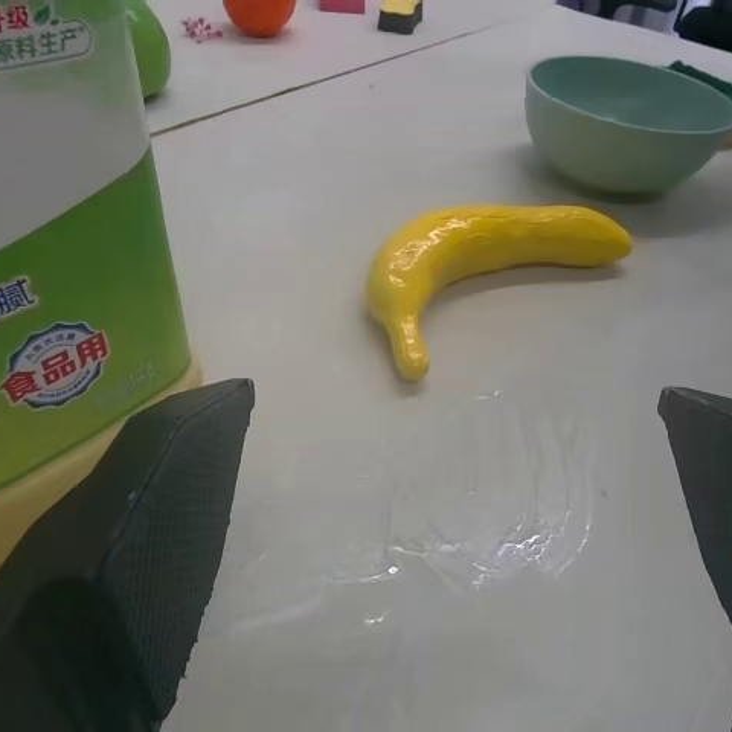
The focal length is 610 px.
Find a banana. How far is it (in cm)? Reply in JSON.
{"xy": [450, 244], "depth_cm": 26.2}
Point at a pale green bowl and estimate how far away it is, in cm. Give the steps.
Location: (578, 115)
Endpoints: (526, 106), (718, 148)
Size in pixels = √((718 − 526)² + (148 − 106)²) = 197 px
Real size ≈ 11.2 cm
Depth = focal length × real size ÷ size in pixels = 610 × 11.2 ÷ 197 = 34.7 cm
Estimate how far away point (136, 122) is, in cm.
11.0
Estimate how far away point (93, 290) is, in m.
0.12
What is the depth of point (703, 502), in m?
0.09
